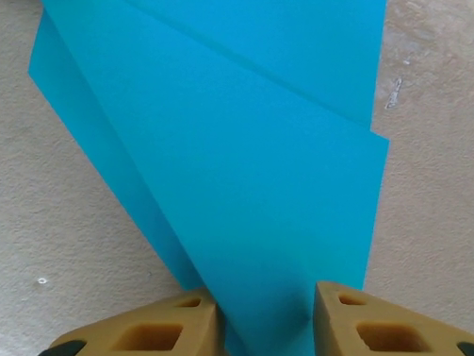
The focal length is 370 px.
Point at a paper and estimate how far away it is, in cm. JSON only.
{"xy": [263, 179], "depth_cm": 9.2}
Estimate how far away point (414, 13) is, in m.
0.126
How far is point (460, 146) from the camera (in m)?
0.126
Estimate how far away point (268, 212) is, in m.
0.092
